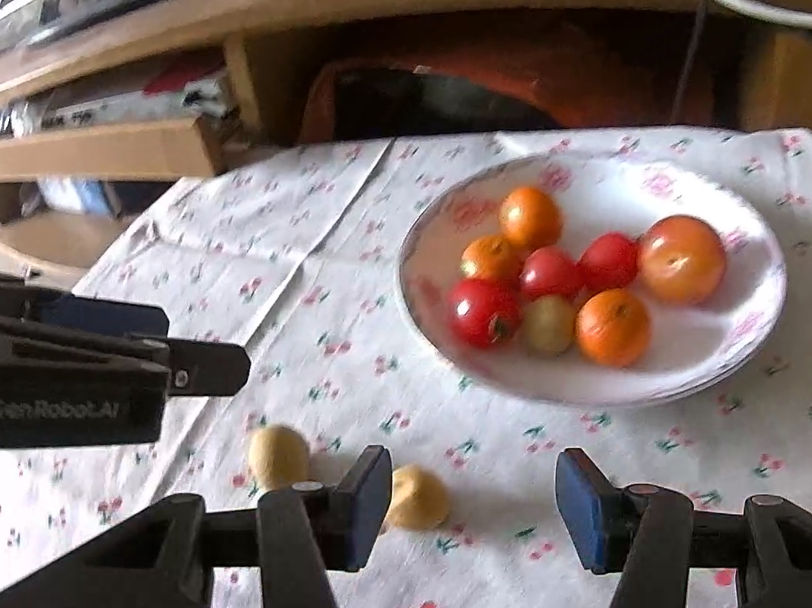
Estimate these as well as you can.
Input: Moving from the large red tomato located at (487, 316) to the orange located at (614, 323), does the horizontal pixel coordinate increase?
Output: yes
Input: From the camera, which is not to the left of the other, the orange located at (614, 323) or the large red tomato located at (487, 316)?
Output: the orange
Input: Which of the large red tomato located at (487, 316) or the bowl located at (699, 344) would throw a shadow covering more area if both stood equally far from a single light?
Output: the bowl
